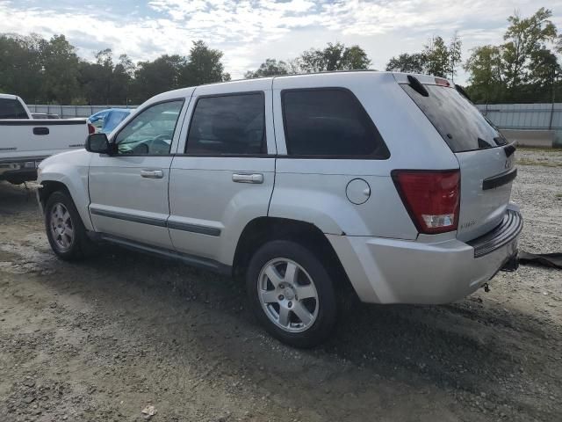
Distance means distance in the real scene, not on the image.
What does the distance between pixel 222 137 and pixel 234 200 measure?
0.56 meters

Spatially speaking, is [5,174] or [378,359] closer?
[378,359]

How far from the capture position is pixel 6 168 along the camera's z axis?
7.60m

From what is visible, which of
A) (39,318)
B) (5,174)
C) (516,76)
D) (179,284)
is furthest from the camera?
(516,76)

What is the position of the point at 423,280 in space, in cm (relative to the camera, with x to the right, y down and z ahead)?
(84, 41, 273)

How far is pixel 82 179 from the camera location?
472 cm

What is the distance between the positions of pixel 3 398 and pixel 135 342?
89cm

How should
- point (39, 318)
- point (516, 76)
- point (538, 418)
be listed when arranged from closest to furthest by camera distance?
point (538, 418) < point (39, 318) < point (516, 76)

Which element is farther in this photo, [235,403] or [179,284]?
[179,284]

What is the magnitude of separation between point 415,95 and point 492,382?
1.86m

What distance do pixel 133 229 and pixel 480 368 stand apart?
3086mm

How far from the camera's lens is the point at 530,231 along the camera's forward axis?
19.9ft

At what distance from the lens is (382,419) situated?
258 centimetres

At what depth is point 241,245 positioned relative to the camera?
11.5 ft

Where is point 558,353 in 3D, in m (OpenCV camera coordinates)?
(1.93, 0.99, 3.21)

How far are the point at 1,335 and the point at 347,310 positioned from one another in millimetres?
2627

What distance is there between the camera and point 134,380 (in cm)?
296

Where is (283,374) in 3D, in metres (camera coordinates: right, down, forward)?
(0.01, 1.07, 3.02)

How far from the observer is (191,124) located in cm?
385

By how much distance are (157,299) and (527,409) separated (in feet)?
9.77

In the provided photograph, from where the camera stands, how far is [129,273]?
482 centimetres

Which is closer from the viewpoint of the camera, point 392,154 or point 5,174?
point 392,154

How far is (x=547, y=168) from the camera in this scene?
12914 millimetres
